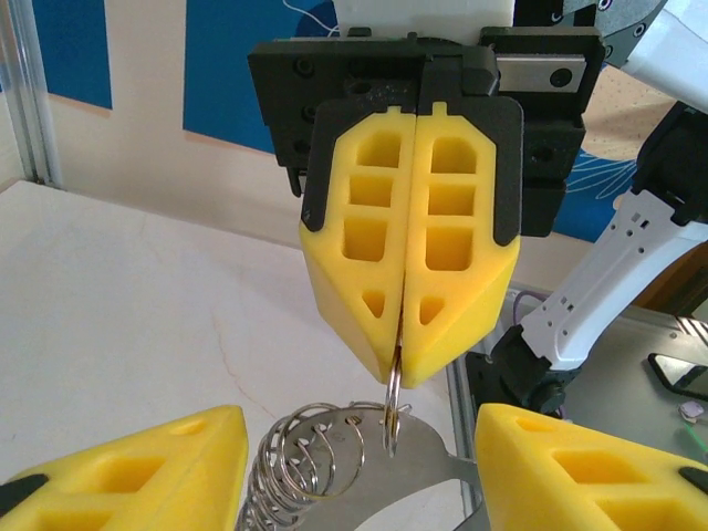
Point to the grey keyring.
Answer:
[393, 418]

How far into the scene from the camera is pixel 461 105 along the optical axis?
10.5cm

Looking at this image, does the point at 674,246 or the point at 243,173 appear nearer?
the point at 674,246

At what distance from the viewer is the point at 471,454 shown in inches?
19.98

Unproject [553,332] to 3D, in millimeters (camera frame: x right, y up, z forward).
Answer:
(214, -73, 466)

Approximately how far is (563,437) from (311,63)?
109 mm

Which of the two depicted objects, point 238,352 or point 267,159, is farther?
point 267,159

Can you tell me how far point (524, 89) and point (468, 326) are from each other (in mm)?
77

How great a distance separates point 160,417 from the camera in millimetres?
458

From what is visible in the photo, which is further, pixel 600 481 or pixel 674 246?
pixel 674 246

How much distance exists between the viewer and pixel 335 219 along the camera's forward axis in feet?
0.33

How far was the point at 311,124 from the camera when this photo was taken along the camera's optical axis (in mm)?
137

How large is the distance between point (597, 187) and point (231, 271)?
0.60m

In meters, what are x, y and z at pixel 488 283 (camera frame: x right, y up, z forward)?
(0.028, -0.004, 0.091)

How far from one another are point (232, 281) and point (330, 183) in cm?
56.5

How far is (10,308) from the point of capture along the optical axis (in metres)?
0.51

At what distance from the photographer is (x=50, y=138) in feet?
2.31

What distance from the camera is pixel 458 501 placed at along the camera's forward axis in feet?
1.54
